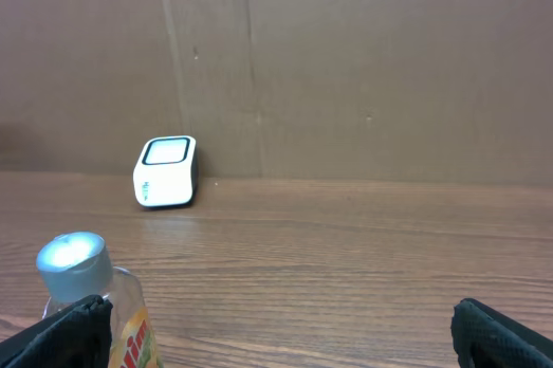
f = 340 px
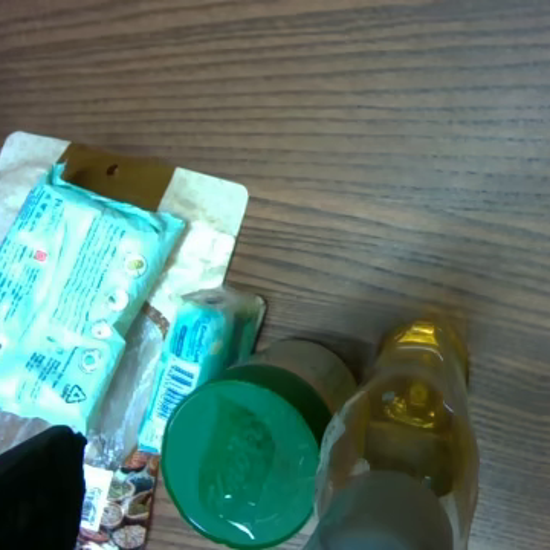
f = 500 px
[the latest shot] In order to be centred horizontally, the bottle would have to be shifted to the left.
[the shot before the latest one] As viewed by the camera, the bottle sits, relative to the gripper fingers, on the left.
